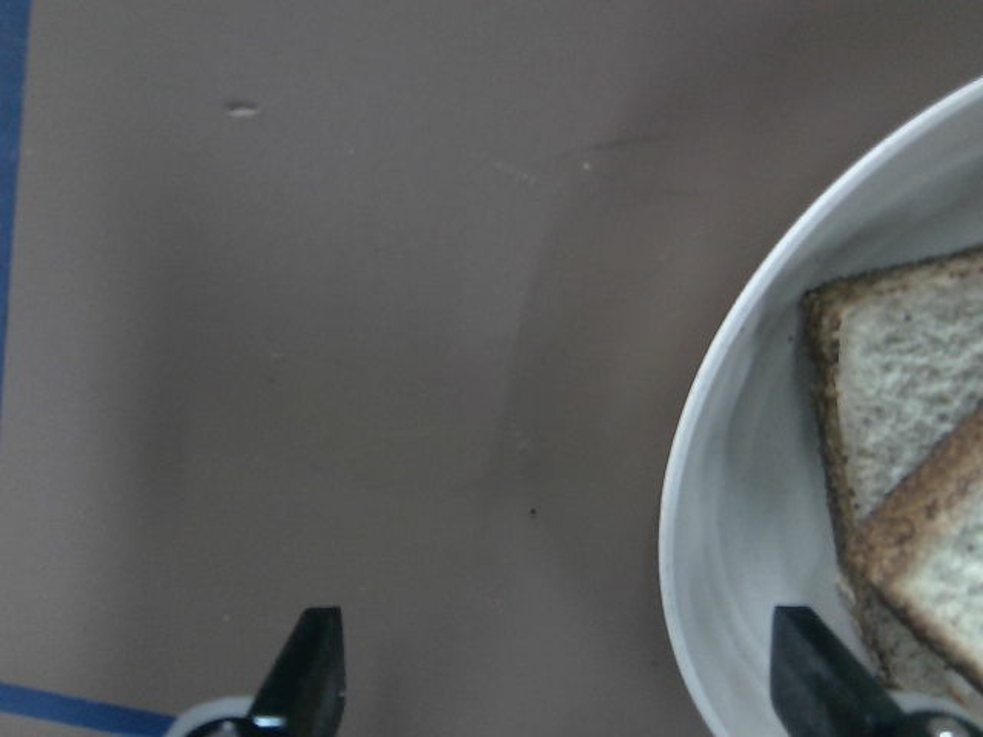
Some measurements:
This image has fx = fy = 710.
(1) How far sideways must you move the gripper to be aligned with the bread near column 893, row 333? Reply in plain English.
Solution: The sideways correction needed to align the end effector with the bread near column 893, row 333 is 7.1 centimeters right.
